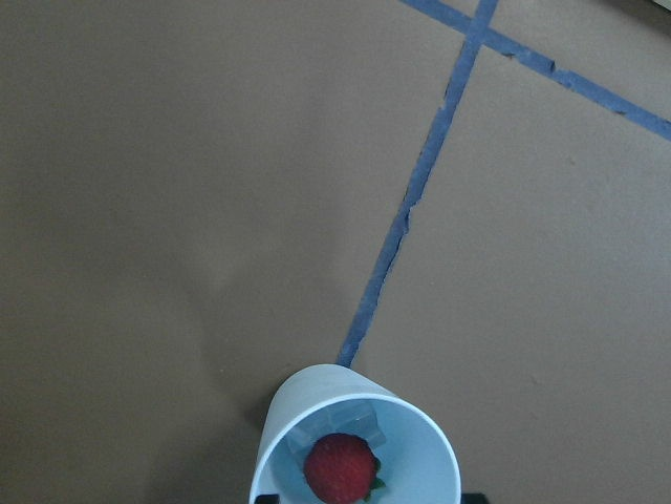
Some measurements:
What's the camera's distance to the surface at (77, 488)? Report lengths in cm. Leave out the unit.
23.5
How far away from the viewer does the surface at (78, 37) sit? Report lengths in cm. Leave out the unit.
22.8
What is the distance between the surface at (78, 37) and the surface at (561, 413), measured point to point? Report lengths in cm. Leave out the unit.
32.0
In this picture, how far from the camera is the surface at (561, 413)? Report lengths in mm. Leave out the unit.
280
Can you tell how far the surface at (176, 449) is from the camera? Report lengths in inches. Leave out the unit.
9.5
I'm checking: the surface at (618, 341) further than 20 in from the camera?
Nope
